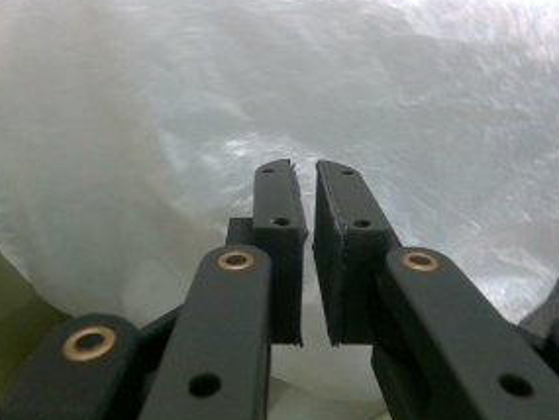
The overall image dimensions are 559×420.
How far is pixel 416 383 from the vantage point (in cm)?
7.1

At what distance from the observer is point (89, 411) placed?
5.0 centimetres

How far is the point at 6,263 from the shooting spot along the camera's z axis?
188 millimetres

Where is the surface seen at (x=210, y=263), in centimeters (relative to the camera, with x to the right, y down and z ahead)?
(-1.2, 0.9, 7.3)

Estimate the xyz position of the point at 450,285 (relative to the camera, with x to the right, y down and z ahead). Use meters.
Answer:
(0.028, 0.012, 0.070)

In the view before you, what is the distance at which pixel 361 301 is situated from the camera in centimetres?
9.0

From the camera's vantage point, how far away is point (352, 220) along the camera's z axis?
0.090 m

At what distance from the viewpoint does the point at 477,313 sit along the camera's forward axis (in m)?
0.064

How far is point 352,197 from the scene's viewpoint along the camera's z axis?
99 millimetres

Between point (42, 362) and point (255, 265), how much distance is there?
3.4cm

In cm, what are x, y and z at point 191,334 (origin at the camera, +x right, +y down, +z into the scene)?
(-1.2, 1.7, 5.8)

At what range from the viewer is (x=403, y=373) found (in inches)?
2.92

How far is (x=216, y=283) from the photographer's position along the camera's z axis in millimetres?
68
